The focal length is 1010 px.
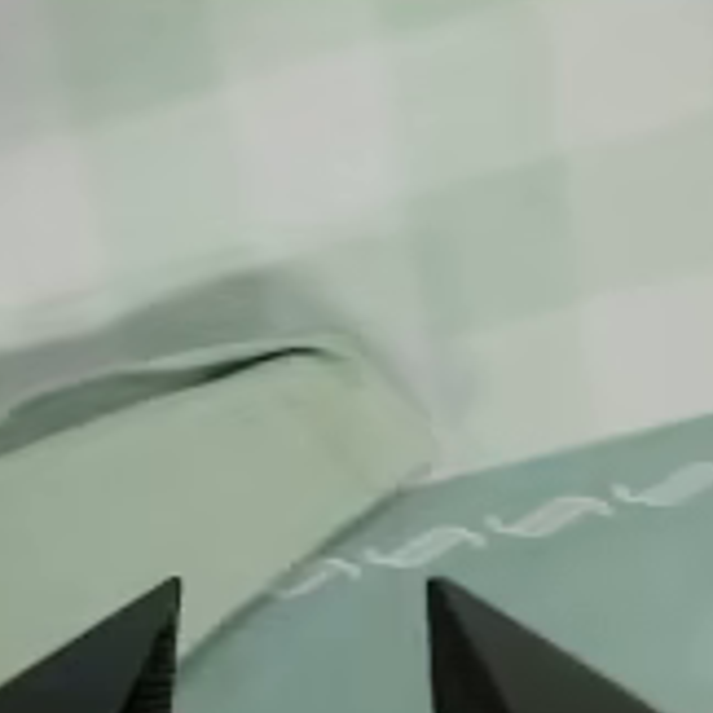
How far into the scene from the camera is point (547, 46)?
268mm

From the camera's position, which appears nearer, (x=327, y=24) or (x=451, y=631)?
(x=451, y=631)

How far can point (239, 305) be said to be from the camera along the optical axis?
0.284 metres

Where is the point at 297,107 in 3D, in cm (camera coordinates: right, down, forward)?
(-1.6, -6.6, 27.3)

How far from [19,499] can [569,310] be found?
0.554 feet

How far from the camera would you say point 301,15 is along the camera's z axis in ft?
0.880

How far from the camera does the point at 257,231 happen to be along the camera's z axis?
280mm

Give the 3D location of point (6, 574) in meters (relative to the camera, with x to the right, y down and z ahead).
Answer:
(-0.106, 0.066, 0.298)

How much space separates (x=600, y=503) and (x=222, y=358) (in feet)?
0.386

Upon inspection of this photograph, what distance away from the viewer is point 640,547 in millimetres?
300

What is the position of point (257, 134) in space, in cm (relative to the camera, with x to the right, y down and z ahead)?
(-2.7, -6.0, 27.5)

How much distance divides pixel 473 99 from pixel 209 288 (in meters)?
0.087

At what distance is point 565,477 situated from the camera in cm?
29.5

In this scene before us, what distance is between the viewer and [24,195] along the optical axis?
10.93 inches

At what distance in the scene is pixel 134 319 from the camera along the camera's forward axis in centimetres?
28.4

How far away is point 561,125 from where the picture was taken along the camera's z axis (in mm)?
273

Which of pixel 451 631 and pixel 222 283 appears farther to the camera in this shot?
pixel 222 283

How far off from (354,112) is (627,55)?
0.233ft

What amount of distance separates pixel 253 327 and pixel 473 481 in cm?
7.8

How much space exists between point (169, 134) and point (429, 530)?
13.5 centimetres
